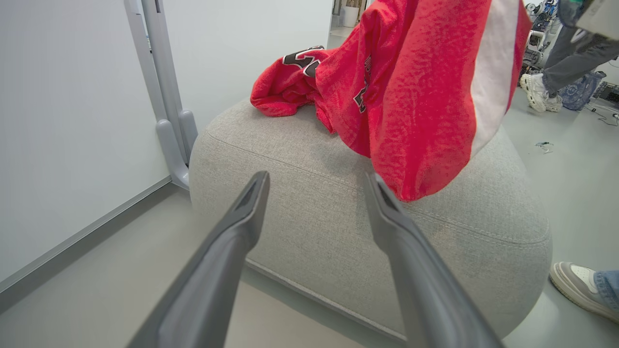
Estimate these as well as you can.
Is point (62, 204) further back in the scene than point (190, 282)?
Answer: yes
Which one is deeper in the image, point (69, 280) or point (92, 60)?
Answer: point (69, 280)
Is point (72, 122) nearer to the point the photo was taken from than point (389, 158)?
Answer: no
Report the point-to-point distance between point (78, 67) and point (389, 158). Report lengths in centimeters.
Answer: 57.5
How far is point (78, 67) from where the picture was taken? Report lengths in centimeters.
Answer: 40.8
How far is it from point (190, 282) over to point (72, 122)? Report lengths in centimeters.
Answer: 58.7
